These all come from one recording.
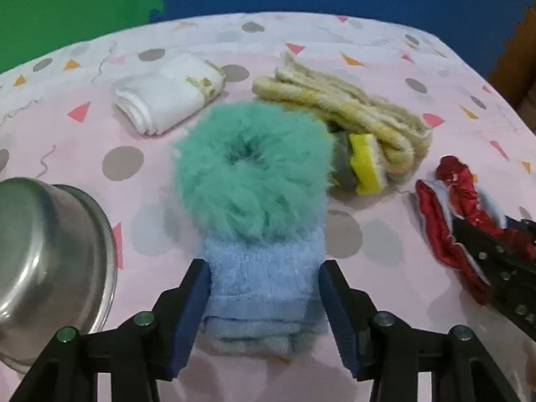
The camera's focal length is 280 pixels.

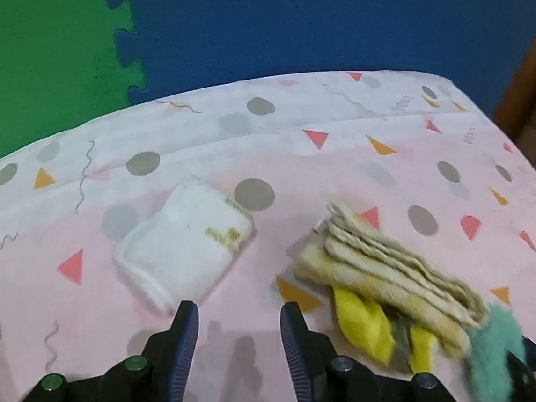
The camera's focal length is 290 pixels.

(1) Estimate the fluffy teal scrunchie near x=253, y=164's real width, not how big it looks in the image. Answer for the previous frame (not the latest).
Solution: 7.2 cm
